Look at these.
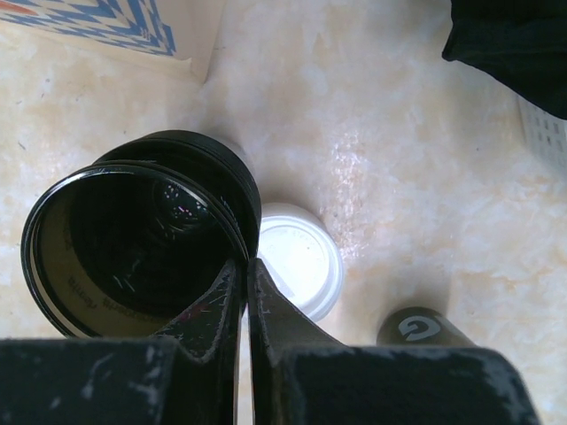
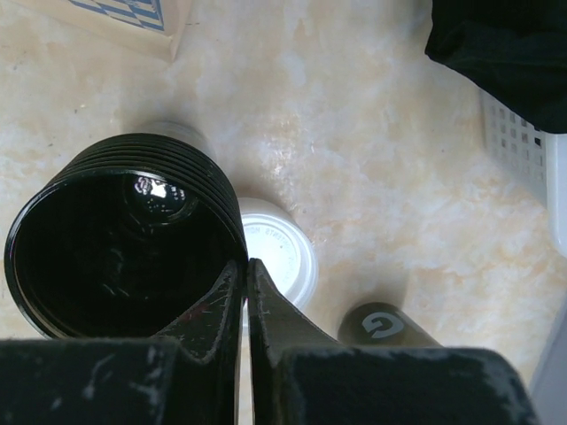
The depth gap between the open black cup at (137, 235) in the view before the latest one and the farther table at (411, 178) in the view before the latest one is 11.6 cm.
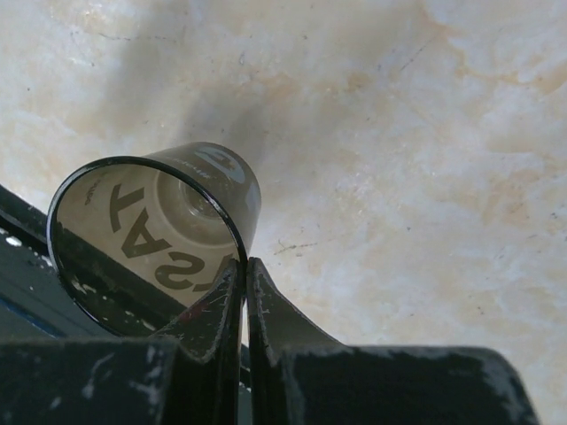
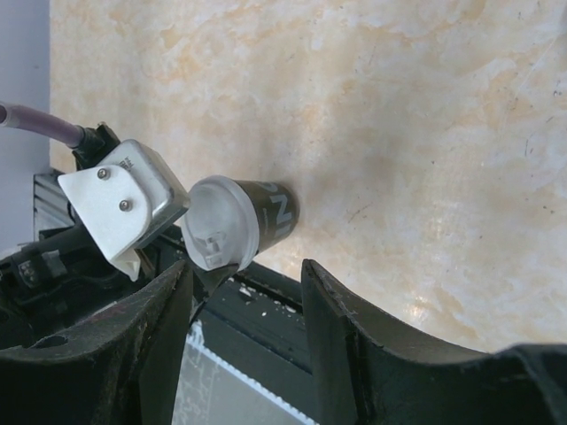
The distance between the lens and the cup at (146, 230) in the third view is 20.6 cm.
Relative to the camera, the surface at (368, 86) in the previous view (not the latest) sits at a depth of 24.0 cm.
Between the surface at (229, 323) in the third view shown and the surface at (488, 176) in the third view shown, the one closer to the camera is the surface at (229, 323) in the third view shown.
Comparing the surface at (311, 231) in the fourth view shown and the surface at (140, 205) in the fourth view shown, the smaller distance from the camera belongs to the surface at (140, 205) in the fourth view shown.
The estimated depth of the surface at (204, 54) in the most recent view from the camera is 45.6 cm.
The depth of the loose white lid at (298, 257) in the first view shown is 27.8 cm.
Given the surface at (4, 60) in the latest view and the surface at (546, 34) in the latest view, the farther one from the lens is the surface at (4, 60) in the latest view.
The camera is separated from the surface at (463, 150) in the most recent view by 32.0 cm.
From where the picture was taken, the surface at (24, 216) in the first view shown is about 30.0 cm away.
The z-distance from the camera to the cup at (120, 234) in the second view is 18.8 cm.
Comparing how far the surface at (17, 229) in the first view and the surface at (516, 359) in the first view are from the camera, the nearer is the surface at (17, 229) in the first view.
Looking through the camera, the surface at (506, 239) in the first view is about 32.5 cm away.
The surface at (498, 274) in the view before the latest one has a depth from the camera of 28.2 cm.
